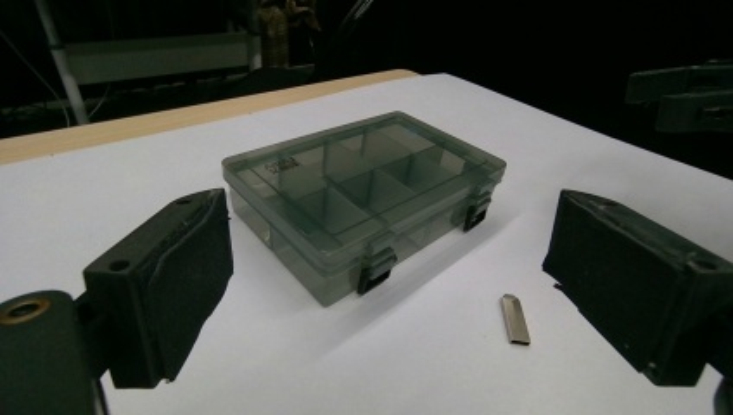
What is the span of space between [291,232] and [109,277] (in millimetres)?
172

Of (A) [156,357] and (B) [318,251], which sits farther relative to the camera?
(B) [318,251]

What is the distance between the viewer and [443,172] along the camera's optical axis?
1.032 feet

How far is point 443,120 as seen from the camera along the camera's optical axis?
0.512m

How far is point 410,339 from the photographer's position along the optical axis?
0.231 metres

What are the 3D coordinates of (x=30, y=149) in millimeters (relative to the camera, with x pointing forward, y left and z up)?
(381, 344, 60)

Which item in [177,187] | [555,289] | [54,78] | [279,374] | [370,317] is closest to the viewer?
[279,374]

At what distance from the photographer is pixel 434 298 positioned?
0.852ft

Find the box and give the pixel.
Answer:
(362, 199)

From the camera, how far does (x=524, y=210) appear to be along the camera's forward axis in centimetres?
36.1

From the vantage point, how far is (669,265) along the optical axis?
2.63 inches

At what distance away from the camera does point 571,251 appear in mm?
91

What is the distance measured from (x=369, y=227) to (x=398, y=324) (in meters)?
0.065

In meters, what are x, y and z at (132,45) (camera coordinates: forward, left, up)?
(1.471, 0.927, 0.641)

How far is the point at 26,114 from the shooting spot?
5.265ft

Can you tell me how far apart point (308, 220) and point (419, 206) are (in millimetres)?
77

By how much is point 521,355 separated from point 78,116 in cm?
173.9

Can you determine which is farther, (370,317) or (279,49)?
(279,49)
